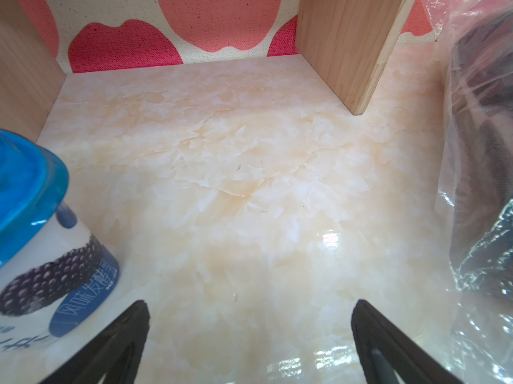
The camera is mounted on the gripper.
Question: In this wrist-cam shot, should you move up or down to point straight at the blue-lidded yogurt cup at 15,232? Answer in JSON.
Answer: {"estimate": "up"}

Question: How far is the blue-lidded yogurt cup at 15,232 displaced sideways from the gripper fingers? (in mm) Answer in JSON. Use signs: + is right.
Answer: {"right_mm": -90}

